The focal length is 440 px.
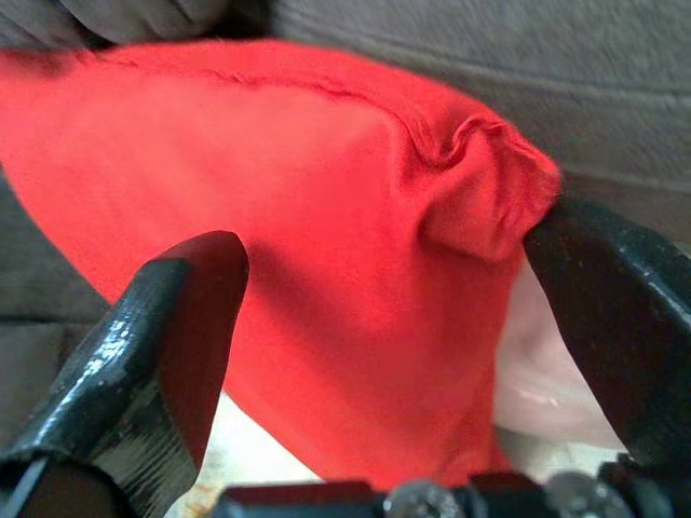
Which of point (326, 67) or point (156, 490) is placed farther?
point (326, 67)

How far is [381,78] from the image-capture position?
0.343 ft

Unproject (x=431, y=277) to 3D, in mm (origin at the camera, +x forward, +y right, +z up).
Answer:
(100, 20, -6)

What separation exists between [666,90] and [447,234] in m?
0.065

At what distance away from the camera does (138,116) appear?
14.3 centimetres

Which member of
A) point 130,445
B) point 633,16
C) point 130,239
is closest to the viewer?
point 130,445

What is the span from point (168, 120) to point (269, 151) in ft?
0.154

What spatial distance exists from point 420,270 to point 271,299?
0.041 meters

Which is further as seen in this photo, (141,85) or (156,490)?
(141,85)

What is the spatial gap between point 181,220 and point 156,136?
0.029 meters

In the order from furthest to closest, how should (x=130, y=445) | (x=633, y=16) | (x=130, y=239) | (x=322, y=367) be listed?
(x=130, y=239)
(x=322, y=367)
(x=633, y=16)
(x=130, y=445)

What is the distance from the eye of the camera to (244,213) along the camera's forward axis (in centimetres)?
11.4

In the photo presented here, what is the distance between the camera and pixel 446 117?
0.304 ft

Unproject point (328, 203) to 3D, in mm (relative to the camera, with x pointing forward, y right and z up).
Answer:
(100, -3, 12)

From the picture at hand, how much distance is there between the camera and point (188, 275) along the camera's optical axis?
7.1cm

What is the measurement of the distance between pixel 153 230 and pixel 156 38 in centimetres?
6.4

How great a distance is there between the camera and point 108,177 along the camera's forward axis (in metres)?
0.157

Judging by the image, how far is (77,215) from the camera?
0.559 feet

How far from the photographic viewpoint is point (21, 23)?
0.151 metres

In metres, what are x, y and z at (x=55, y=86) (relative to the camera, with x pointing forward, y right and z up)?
(0.166, -0.110, 0.064)

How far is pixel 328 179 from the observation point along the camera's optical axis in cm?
9.8

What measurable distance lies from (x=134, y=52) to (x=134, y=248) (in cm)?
6.7

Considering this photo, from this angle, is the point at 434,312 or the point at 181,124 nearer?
the point at 434,312
